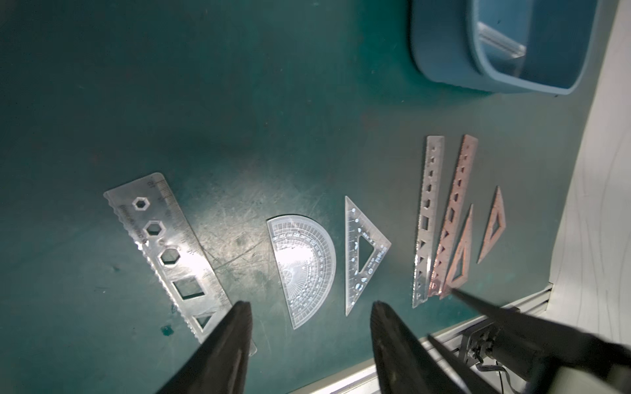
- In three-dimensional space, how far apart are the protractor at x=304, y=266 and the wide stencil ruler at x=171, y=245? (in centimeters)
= 10.6
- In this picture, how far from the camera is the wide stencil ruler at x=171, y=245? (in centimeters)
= 14.7
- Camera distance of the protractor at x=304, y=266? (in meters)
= 0.200
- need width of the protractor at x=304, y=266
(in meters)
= 0.056
